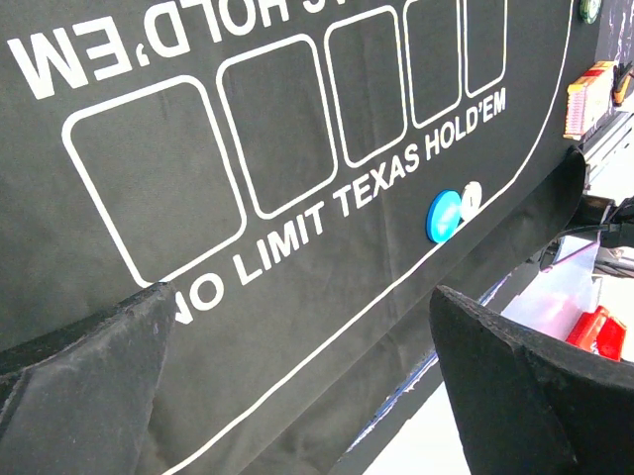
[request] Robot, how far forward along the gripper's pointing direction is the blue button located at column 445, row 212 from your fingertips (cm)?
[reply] Roughly 19.3 centimeters.
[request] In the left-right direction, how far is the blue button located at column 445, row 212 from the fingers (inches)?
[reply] Right: 5.1 inches.
